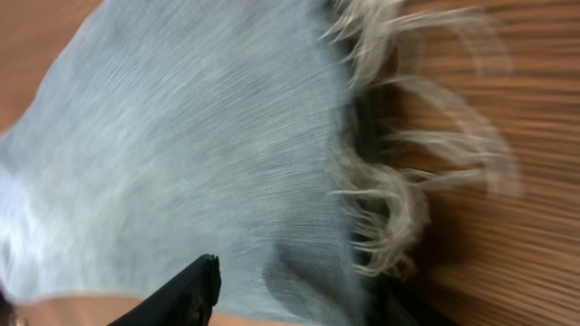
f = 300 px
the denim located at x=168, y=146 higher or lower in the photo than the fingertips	higher
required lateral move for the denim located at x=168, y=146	left
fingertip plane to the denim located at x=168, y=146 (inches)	2.4
